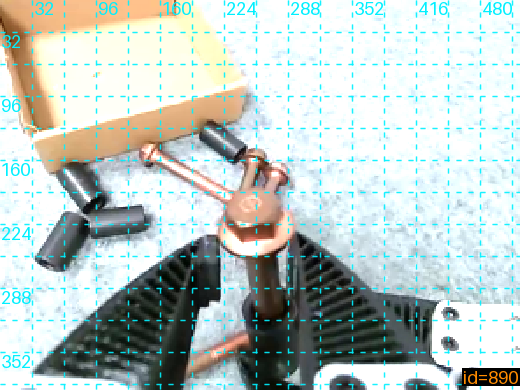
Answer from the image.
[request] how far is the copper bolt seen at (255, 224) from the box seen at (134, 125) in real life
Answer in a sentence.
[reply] That's roughly 20.4 centimeters.
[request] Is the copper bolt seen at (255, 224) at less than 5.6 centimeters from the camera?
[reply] No
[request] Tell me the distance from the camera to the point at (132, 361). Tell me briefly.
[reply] Roughly 8.5 centimeters.
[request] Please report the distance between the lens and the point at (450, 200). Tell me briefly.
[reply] Close to 33.9 centimeters.
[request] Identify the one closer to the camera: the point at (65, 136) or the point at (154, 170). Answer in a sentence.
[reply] Pretty sure it's the point at (65, 136).
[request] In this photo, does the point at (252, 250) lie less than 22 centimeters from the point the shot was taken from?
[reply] Yes
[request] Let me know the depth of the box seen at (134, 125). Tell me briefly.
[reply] 30.0 centimeters or so.
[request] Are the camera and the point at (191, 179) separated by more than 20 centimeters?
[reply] Yes
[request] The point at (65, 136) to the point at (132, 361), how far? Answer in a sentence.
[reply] That's roughly 22.8 centimeters.
